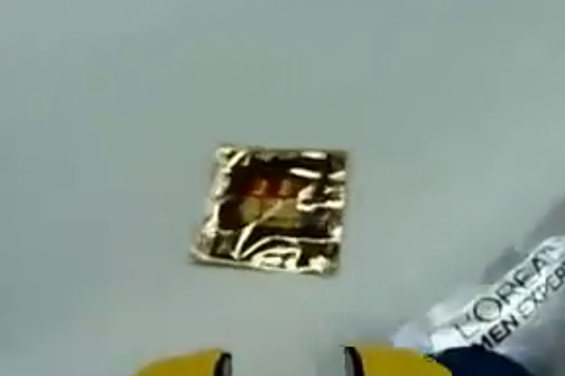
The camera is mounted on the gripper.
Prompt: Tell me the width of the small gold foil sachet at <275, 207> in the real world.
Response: Approximately 6.1 cm

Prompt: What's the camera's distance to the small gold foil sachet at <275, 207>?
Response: Approximately 18.5 cm

